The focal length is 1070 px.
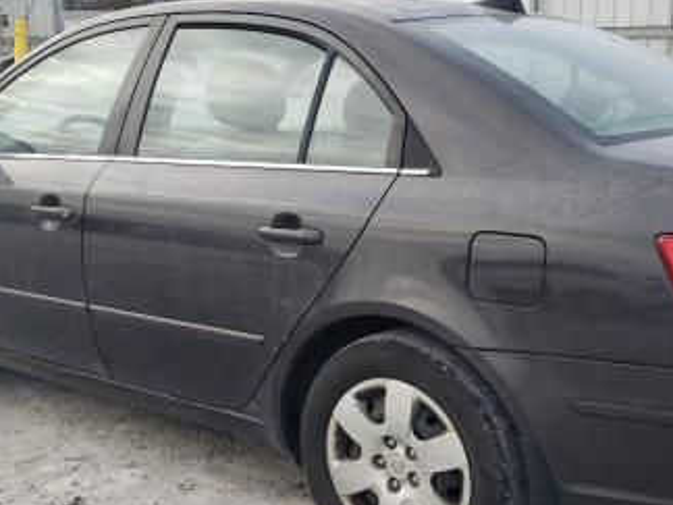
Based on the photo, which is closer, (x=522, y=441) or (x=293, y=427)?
(x=522, y=441)

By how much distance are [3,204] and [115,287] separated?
67cm

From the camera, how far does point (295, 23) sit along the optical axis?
10.7ft

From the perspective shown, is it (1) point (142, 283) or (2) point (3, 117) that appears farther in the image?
(2) point (3, 117)

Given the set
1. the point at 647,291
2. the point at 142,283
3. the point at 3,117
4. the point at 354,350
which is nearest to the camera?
the point at 647,291

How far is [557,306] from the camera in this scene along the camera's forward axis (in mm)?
2478

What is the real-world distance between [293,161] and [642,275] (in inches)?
45.7

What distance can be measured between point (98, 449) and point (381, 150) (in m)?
1.80

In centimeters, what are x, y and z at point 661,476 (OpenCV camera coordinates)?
(75, 52, 242)

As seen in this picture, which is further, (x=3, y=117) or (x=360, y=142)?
(x=3, y=117)

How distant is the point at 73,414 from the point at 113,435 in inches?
13.1

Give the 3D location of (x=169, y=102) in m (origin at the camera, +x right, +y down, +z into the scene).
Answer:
(-0.54, -0.48, 3.55)

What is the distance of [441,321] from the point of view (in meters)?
2.67

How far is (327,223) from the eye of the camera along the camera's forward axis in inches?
116

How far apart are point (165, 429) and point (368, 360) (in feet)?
5.29

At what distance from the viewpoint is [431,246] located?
270 cm

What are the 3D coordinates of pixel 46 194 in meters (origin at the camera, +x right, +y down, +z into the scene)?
(-1.00, -0.20, 3.75)

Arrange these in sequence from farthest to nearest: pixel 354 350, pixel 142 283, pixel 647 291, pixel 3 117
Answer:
pixel 3 117
pixel 142 283
pixel 354 350
pixel 647 291

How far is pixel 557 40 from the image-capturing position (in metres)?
3.45

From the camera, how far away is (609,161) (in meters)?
2.52

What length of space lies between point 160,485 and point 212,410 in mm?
476

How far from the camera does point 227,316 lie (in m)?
3.22

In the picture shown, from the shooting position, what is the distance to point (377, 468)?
288 cm
